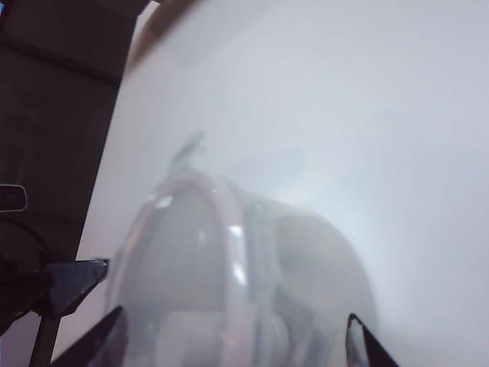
lateral correction for the blurred box located at 316,268: 3 cm to the right
